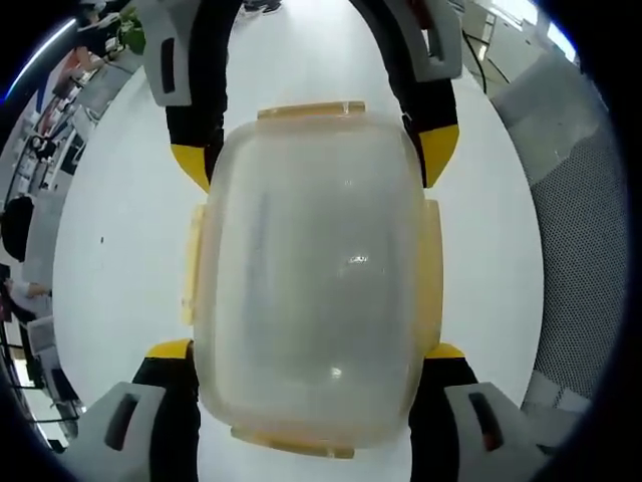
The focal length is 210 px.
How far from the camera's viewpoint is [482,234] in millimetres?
136

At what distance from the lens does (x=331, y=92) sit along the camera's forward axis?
0.189 m

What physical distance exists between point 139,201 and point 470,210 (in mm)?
369

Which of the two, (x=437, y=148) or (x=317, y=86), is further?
(x=317, y=86)

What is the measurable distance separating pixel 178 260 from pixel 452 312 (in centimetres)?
24.2

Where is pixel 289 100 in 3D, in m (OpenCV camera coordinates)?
(-0.028, -0.156, 0.195)

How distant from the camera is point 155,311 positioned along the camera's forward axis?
16.9 cm

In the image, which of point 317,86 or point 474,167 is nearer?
point 474,167

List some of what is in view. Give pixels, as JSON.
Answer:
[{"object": "white table", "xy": [120, 251]}, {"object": "clear plastic food container", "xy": [311, 281]}]

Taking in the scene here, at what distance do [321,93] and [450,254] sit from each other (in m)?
0.203

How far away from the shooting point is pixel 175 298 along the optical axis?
16.7 cm

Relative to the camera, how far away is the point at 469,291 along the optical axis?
13.0cm

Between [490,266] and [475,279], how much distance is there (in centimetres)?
1.9

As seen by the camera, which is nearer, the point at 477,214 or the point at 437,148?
the point at 437,148

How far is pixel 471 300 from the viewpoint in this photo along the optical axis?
0.128 metres

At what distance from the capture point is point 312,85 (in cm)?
19.6

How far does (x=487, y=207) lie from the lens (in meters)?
0.140

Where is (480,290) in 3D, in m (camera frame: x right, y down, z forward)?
(0.131, 0.037, 0.128)
